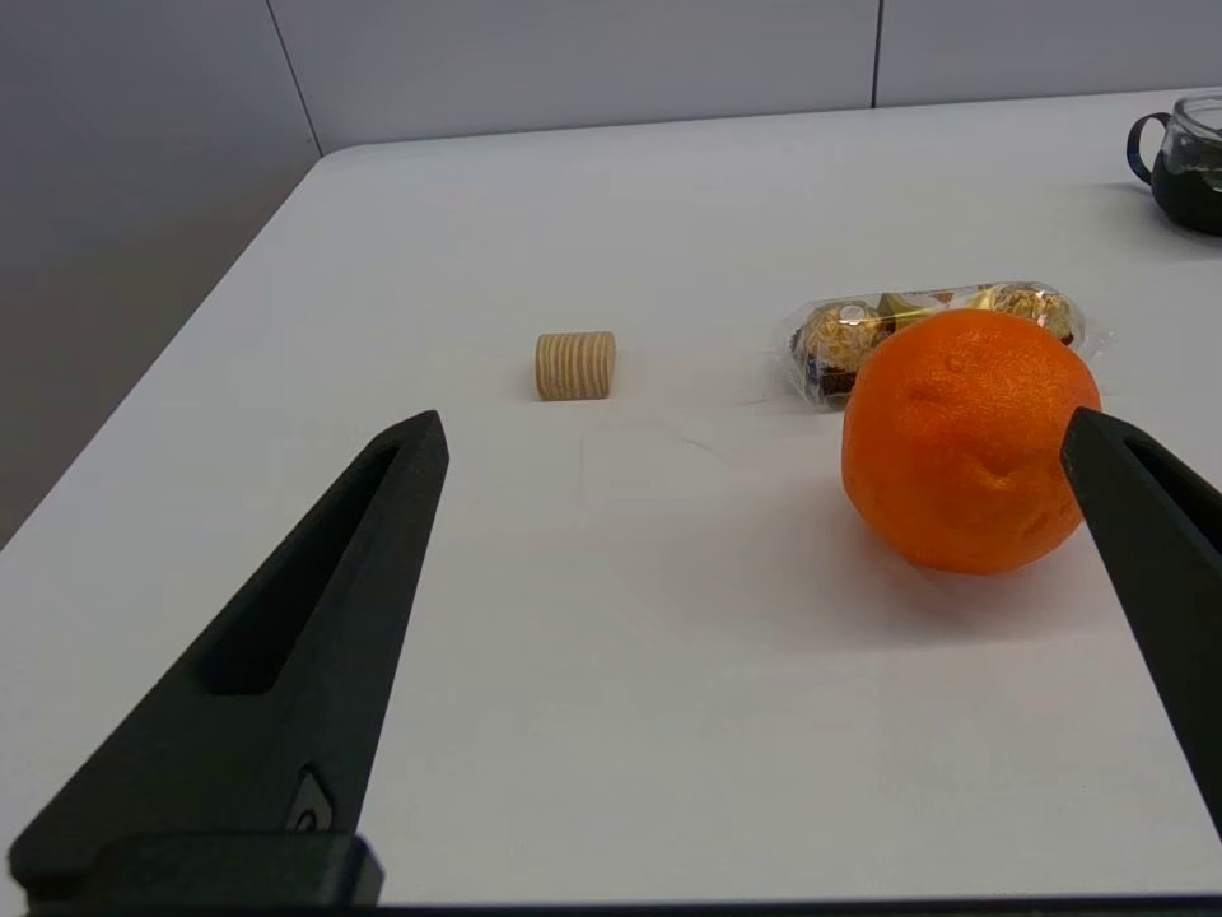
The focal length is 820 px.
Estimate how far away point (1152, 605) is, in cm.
9.9
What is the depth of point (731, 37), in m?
0.552
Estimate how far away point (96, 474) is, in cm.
32.4
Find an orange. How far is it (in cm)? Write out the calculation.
Pixel: (971, 390)
Endpoints: (945, 570), (988, 311)
Span in the image = sqrt((988 - 945)^2 + (570 - 311)^2) = 263 px
Real span: about 7.5 cm
Distance from the camera = focal length * real span / span in the image = 820 * 7.5 / 263 = 23.4 cm
